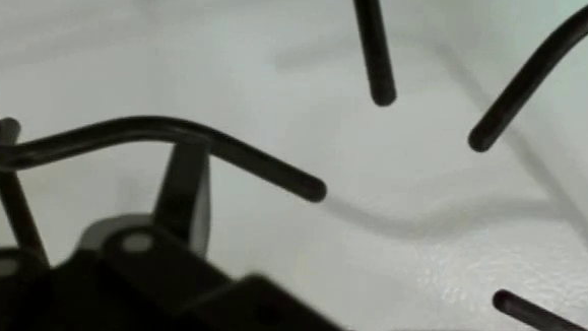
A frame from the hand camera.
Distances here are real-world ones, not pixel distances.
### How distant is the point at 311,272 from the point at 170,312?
0.231 metres

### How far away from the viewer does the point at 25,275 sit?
0.106 metres

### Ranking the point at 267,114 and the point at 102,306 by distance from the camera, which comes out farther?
the point at 267,114

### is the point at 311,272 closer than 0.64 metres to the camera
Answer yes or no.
yes

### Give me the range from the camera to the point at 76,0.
0.340 metres

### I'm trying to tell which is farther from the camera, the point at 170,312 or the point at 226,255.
the point at 226,255

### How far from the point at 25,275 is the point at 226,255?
0.223 metres

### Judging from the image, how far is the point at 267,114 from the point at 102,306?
0.228 metres

